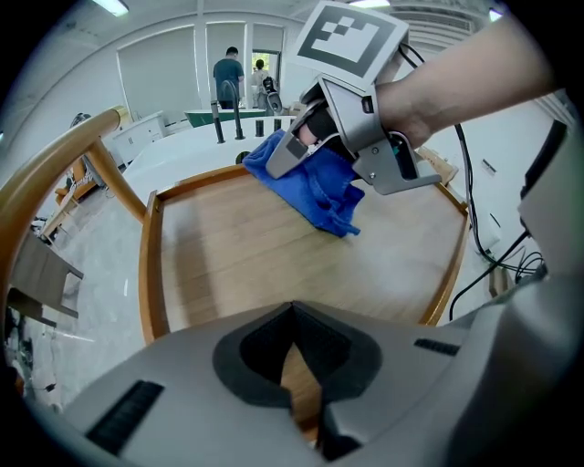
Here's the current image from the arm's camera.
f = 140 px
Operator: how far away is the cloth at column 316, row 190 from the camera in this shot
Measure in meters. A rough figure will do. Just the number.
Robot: 0.14
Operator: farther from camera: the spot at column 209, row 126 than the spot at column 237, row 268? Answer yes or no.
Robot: yes
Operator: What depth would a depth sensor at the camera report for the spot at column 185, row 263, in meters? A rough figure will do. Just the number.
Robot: 0.12
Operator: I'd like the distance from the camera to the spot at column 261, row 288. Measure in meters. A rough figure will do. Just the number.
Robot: 0.11
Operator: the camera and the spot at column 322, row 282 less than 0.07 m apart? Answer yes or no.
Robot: no
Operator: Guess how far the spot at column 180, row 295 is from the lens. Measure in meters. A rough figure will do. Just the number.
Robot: 0.10
